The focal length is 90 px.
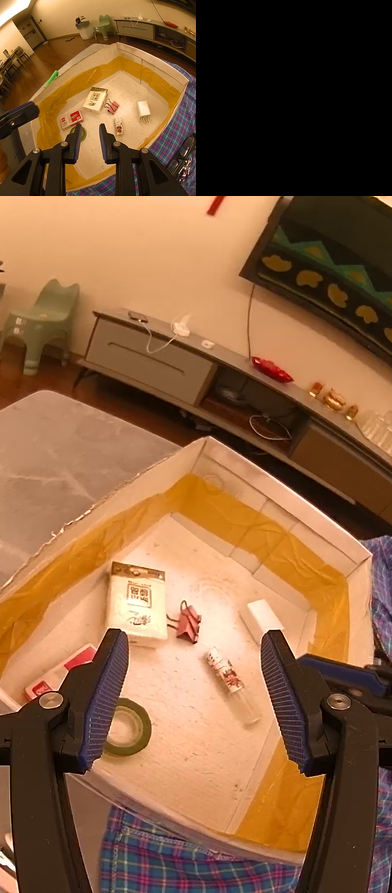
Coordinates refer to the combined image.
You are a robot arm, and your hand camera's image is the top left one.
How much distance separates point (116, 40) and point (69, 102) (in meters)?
1.732

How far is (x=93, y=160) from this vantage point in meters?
0.193

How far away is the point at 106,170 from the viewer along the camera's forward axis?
16.0 centimetres

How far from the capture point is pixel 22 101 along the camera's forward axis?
4.171ft

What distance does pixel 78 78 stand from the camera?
24.9 centimetres

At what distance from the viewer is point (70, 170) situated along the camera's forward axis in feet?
0.515

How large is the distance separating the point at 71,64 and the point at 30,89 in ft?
4.511

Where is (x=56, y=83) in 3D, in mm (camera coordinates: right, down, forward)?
(-104, -39, 219)

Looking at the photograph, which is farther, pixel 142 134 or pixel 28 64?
pixel 28 64

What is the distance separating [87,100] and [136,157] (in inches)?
8.65

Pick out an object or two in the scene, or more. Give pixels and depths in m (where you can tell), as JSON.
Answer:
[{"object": "white charger plug", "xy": [143, 110], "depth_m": 0.213}, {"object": "pink binder clip", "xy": [112, 106], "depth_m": 0.254}, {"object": "small printed bottle", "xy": [118, 126], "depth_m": 0.218}, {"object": "white box", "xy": [169, 72]}, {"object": "checked cloth", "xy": [188, 108]}, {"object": "white packet", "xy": [95, 100], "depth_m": 0.263}]

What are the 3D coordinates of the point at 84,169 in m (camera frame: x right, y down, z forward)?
(-0.029, 0.181, 0.181)

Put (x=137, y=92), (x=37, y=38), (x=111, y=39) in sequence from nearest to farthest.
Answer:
1. (x=137, y=92)
2. (x=111, y=39)
3. (x=37, y=38)

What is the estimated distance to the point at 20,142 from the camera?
0.274 m

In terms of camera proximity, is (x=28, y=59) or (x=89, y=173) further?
(x=28, y=59)

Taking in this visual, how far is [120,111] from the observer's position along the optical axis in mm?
252

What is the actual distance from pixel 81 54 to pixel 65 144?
1.778 ft

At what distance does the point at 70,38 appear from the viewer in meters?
2.331
